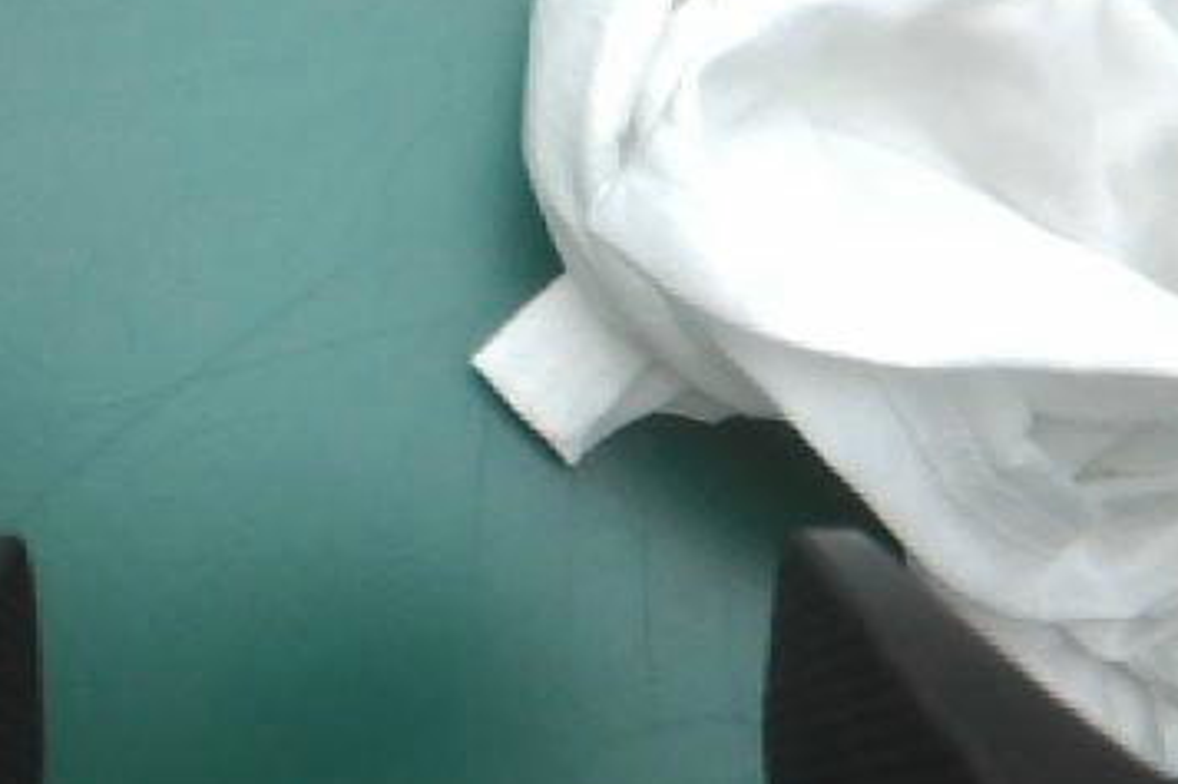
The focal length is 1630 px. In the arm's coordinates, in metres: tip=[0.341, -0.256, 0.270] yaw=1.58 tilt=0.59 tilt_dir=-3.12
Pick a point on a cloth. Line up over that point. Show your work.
Cloth: at (924, 153)
Going straight down, the gripper lands at: (425, 614)
Gap right in the image ≈ 0.076 m
Gap up in the image ≈ 0.064 m
Image right, in the arm's axes = (cos(yaw), sin(yaw)) = (cos(1.58), sin(1.58)) = (-0.009, 1.000)
Image up, in the arm's axes = (-sin(yaw), cos(yaw)) = (-1.000, -0.009)
Move = gap right × image right + gap up × image up = 0.076 × (-0.009, 1.000) + 0.064 × (-1.000, -0.009) = (-0.065, 0.075) m
Target = tip + move = (0.341, -0.256) + (-0.065, 0.075) = (0.276, -0.181) m
Length of the move = √((-0.065)² + 0.075²) = 0.099 m
Lined up already (within 0.02 m)? 0.099 ≥ 0.02, so no
